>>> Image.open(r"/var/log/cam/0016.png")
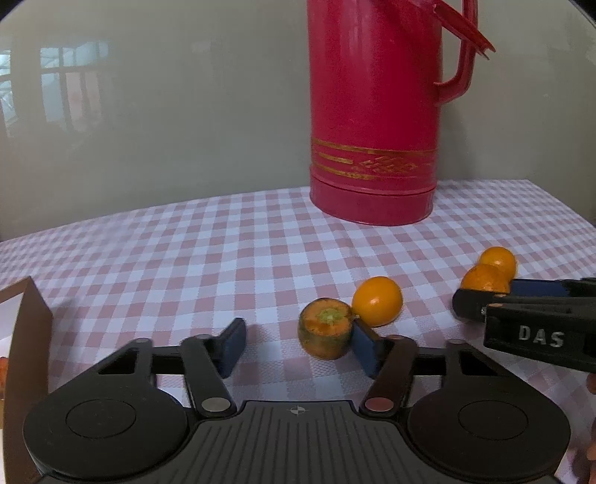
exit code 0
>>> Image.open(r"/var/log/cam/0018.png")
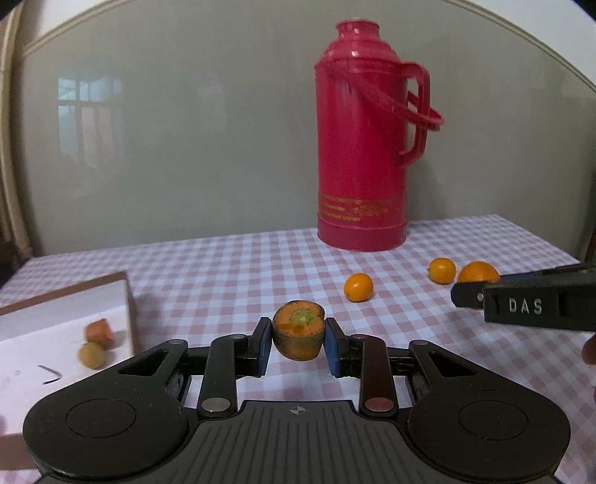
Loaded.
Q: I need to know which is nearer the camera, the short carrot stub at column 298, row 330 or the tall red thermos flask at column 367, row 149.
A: short carrot stub
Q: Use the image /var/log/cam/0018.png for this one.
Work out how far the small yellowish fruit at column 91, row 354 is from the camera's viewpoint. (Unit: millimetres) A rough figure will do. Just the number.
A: 192
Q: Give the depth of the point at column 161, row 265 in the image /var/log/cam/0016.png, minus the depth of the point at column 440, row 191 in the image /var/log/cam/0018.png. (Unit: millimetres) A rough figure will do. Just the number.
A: -310
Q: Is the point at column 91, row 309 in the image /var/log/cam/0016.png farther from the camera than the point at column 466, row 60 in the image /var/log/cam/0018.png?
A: no
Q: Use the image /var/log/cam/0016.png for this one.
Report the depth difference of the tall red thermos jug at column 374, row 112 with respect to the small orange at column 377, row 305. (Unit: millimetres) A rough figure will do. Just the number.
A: 60
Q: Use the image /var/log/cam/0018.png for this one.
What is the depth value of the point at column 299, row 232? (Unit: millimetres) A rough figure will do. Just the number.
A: 501
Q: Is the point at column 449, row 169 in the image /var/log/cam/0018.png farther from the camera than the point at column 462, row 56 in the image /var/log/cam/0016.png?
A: yes
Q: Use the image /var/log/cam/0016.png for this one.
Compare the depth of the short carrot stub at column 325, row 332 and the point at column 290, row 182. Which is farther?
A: point at column 290, row 182
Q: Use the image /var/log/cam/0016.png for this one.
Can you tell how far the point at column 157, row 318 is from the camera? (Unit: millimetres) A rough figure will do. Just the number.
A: 182
